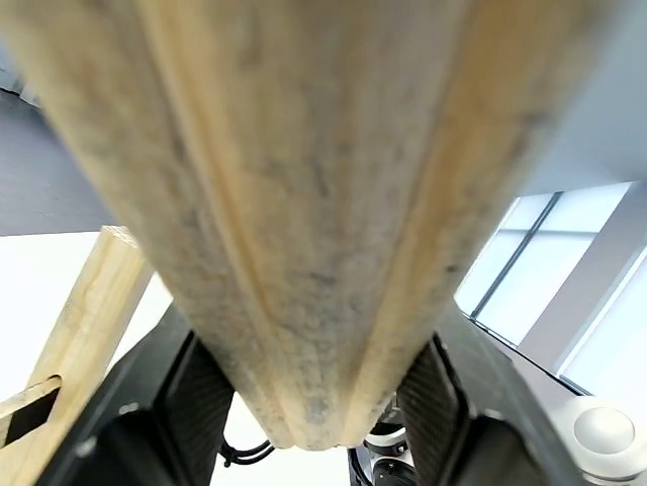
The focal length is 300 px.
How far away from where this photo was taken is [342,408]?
0.253ft

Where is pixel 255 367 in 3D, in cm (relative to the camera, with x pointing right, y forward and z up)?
(-1.4, 6.4, -2.3)

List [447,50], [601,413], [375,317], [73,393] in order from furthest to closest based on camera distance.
[601,413]
[73,393]
[375,317]
[447,50]

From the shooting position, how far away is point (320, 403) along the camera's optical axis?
0.07 meters

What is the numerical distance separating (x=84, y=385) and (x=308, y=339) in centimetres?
20.6

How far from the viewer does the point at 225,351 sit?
0.06 m

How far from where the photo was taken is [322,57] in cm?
2.7

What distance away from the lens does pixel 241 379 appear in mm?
69

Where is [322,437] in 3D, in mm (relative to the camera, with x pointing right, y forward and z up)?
(0, 92, -54)

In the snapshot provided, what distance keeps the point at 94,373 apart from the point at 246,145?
22.4 cm

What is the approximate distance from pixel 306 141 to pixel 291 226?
1.1 centimetres

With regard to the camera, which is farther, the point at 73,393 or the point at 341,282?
the point at 73,393

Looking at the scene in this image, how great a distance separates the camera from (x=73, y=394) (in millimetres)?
188

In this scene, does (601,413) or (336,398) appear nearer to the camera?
(336,398)

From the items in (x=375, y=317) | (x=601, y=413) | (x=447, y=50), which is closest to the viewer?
(x=447, y=50)

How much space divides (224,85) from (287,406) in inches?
2.83

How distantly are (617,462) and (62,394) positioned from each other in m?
0.40

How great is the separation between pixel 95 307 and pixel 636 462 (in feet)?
1.31

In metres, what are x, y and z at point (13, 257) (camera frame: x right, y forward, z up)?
(-0.491, 0.481, 0.002)

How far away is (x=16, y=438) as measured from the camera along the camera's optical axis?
161 mm

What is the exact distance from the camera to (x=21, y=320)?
1.283 feet

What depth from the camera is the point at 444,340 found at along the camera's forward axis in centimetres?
6.1

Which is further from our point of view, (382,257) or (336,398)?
(336,398)
